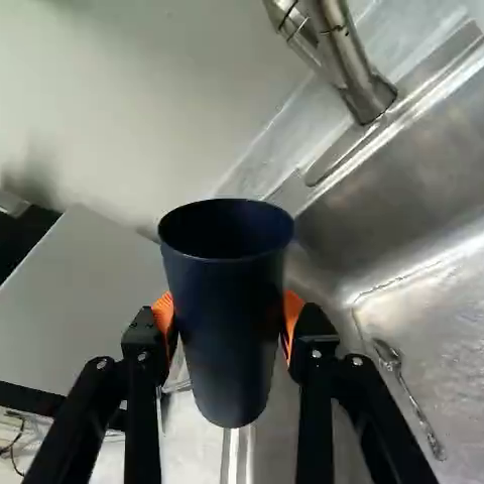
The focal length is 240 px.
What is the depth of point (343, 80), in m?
0.276
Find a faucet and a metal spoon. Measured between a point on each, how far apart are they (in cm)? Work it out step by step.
Faucet: pixel (317, 27), depth ≈ 21.9 cm
Metal spoon: pixel (391, 358), depth ≈ 36.1 cm
Gap across the image ≈ 40.5 cm
Depth gap = 36.1 - 21.9 = 14.2 cm
Total distance = √(gap across the image² + depth gap²) = √(40.5² + 14.2²) = 42.9 cm
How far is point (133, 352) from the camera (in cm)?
12.1
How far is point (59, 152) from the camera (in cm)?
51.8
